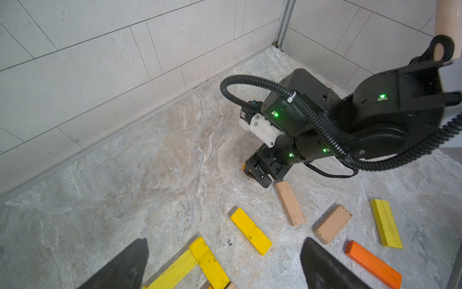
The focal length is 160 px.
In this picture, how far from the camera is the orange block seen at (363, 257)? A rough figure will do. ~32 centimeters
In this picture, how far from the camera is the yellow block seen at (246, 225)? A rough figure will do. ~32 centimeters
Exercise: find the lateral displacement from the fingertips to the yellow block seen at (246, 225). A rough figure will do. Right by 4 centimeters
